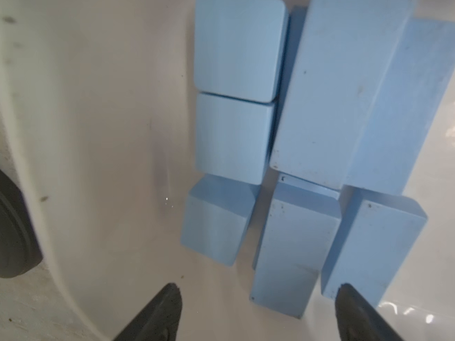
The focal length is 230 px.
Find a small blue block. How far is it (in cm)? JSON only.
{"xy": [239, 23], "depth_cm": 7.5}
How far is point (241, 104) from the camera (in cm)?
8.4
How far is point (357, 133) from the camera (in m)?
0.080
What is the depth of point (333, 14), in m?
0.069
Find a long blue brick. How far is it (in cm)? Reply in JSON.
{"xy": [360, 11], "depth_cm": 6.7}
